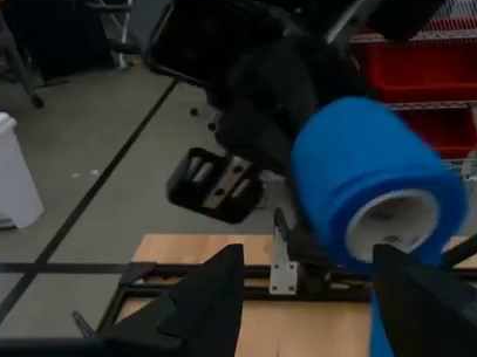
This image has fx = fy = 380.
does the roll seen at column 382, row 194 fall within 7 centimetres of gripper tips
Answer yes or no.
yes
